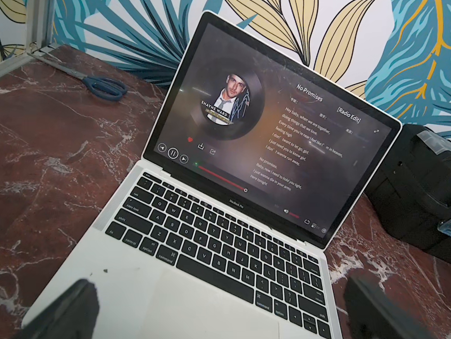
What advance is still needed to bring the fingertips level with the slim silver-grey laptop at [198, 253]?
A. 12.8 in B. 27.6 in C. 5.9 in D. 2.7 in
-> C
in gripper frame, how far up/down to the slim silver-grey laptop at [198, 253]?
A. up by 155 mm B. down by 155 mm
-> B
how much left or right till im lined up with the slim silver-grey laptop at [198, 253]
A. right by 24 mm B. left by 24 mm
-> B
